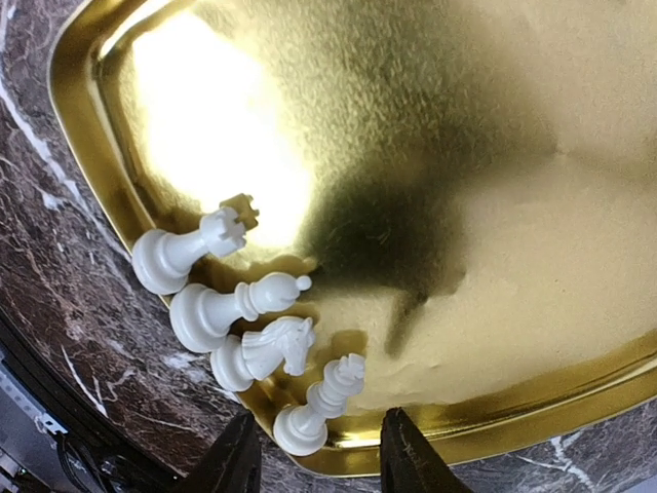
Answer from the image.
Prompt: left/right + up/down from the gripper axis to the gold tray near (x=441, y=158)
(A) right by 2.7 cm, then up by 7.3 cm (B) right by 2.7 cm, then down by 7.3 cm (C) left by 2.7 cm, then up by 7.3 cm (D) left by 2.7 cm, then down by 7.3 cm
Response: A

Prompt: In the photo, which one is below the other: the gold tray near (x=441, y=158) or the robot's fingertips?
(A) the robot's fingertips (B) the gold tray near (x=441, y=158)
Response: A

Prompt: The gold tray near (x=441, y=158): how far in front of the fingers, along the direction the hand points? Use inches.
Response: 0.5 in

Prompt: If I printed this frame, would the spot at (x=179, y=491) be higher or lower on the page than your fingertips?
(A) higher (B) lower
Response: B

